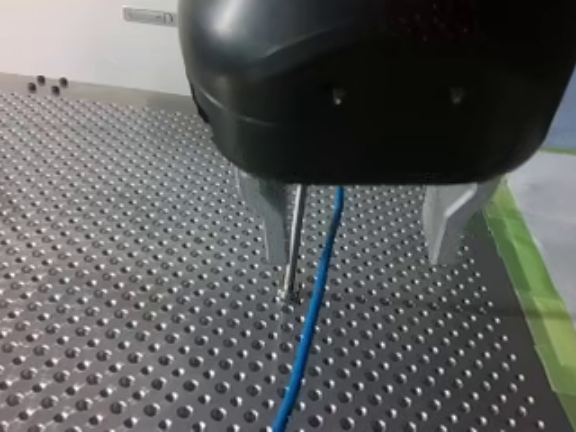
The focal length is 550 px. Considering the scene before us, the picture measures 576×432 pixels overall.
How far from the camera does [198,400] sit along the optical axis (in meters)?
0.346

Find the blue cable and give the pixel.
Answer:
(312, 305)

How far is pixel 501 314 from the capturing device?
1.453 ft

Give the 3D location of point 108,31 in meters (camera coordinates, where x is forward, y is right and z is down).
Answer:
(1.169, -0.369, -0.381)

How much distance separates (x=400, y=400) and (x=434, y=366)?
4.3 centimetres

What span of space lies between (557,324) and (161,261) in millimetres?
330

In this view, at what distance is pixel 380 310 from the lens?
0.430m

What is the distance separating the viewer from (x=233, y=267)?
1.506ft

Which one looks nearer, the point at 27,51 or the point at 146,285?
the point at 146,285

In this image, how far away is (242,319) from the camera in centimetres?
40.7

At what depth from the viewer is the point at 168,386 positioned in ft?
1.148

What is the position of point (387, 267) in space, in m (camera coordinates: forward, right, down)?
(0.486, 0.090, 0.046)

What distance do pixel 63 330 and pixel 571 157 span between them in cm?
68.7

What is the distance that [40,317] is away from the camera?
0.393 metres

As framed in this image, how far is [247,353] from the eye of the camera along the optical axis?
379mm

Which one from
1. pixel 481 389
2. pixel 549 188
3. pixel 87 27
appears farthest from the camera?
pixel 87 27

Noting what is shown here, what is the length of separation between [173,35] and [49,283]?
2.833 feet

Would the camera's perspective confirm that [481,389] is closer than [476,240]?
Yes
